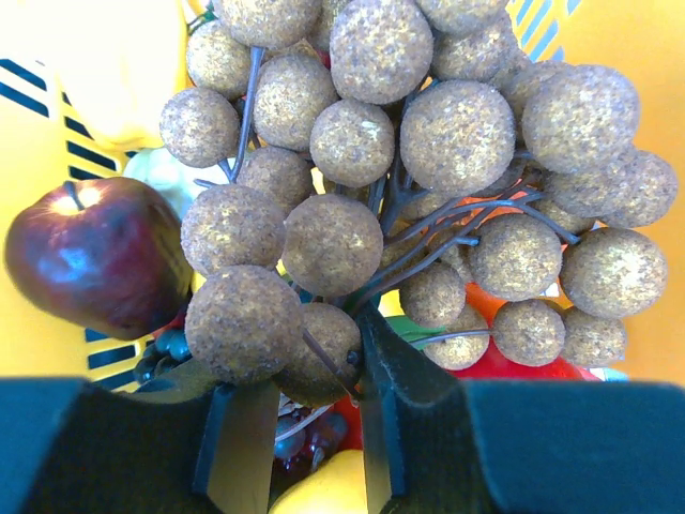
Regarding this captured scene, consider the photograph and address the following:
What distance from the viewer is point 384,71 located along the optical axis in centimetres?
9.4

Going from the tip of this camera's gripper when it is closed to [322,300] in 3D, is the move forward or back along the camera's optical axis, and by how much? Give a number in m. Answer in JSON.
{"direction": "back", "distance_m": 0.021}

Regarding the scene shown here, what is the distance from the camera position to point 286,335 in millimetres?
80

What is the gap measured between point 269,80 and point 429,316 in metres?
0.087

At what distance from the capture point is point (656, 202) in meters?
0.115

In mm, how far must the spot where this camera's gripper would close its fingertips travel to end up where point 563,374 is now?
113

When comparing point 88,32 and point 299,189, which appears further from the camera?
point 88,32

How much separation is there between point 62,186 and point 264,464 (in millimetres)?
162

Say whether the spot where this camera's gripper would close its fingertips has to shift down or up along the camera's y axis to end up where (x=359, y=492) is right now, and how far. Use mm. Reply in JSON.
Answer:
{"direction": "down", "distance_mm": 89}

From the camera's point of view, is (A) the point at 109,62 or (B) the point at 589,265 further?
(A) the point at 109,62

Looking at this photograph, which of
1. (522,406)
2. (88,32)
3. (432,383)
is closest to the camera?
(522,406)

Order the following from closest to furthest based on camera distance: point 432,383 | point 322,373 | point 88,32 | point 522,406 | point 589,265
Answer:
point 522,406, point 432,383, point 322,373, point 589,265, point 88,32

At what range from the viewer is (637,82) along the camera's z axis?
0.164 meters

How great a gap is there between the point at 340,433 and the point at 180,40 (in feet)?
0.763

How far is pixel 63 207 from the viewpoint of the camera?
0.179m

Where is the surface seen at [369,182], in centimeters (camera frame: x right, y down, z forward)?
(0.8, -1.9, 11.3)

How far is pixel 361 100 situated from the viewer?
10.5 centimetres

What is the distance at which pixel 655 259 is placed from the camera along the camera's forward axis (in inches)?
4.70

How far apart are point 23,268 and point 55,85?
120 mm

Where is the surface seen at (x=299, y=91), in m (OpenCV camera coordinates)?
(-0.011, -0.044, 0.113)

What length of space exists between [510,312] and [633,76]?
111mm

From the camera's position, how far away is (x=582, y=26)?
192 millimetres

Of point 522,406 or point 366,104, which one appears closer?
point 522,406

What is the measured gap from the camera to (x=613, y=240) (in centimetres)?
12.4

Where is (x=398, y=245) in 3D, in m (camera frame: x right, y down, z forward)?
(0.020, -0.003, 0.139)

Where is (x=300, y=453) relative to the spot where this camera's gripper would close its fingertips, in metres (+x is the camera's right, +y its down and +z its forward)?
(-0.015, 0.090, 0.079)
